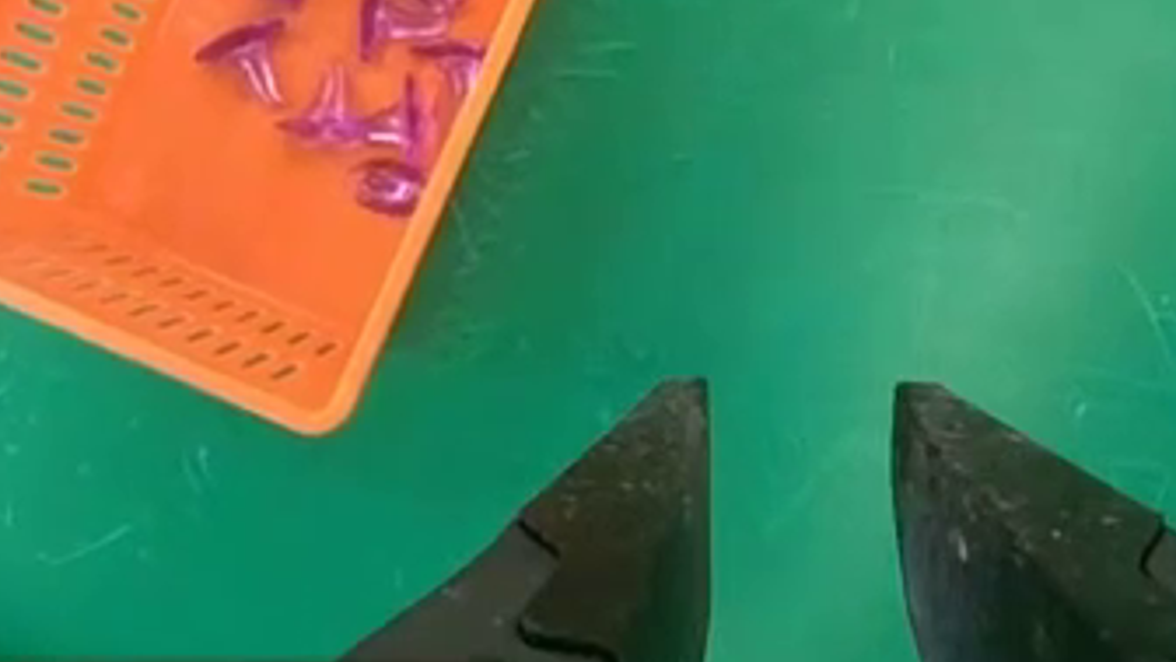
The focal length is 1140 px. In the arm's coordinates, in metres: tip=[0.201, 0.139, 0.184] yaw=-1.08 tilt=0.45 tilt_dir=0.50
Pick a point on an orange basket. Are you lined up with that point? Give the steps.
Orange basket: at (99, 187)
Where the gripper would land: (748, 381)
Error right in the image ≈ -0.168 m
Error up in the image ≈ 0.051 m
Image right, in the arm's axes = (cos(yaw), sin(yaw)) = (cos(-1.08), sin(-1.08)) = (0.471, -0.882)
Image up, in the arm's axes = (-sin(yaw), cos(yaw)) = (0.882, 0.471)
Move = error right · image right + error up · image up = -0.168 · (0.471, -0.882) + 0.051 · (0.882, 0.471) = (-0.034, 0.172) m
Goal = tip + move = (0.201, 0.139) + (-0.034, 0.172) = (0.167, 0.311) m
Length of the move = √((-0.034)² + 0.172²) = 0.175 m
Lined up (within 0.02 m)? 0.175 ≥ 0.02, so no
